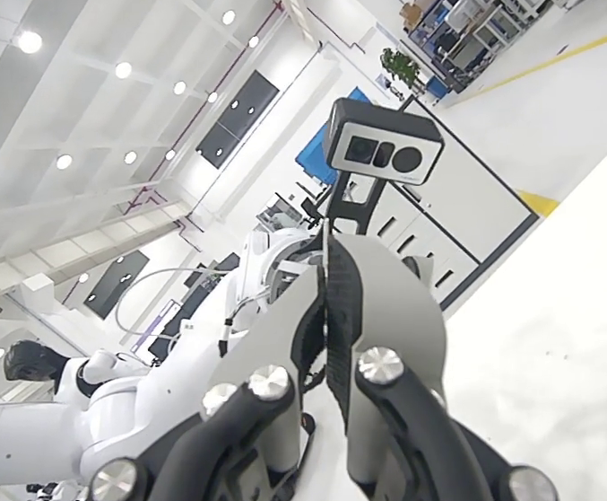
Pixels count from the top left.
Camera-to-point at <533, 13> range?
A: 3.61 metres B: 5.15 metres
Answer:
B
Of the two, the point at <548, 358> and the point at <292, 139>, which is closest to the camera?
A: the point at <292, 139> B: the point at <548, 358>
Answer:
B
Does the point at <299, 69> or the point at <419, 148> sit farther from the camera?
A: the point at <419, 148> B: the point at <299, 69>
Answer:
B
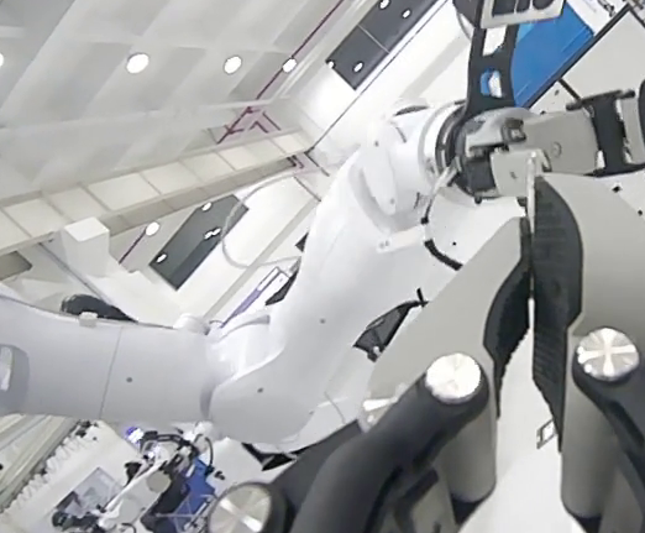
Camera-to-point at <96, 83> range?
A: 11.99 metres B: 5.47 metres C: 2.49 metres
Answer:
B
Does the point at <227, 92> or the point at <198, 24> sit farther from the camera?
A: the point at <198, 24> B: the point at <227, 92>
Answer:
B
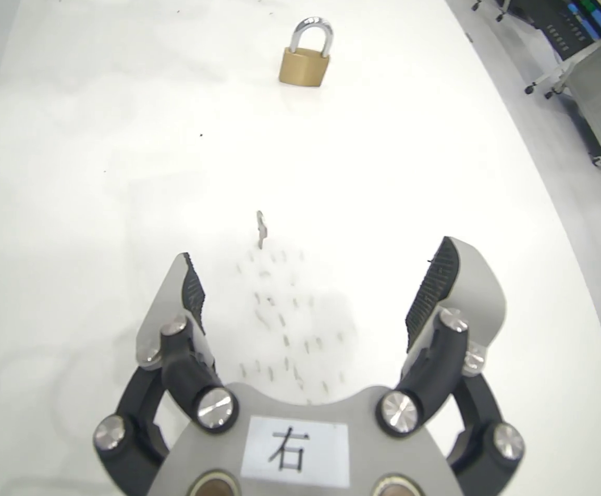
Camera-to-point at <235, 231> range?
A: 0.10 metres B: 0.19 metres C: 0.14 metres D: 0.07 metres
Answer:
B
Does the point at <441, 140> or the point at <298, 188> sit farther from the camera?
A: the point at <441, 140> B: the point at <298, 188>
Answer:
A
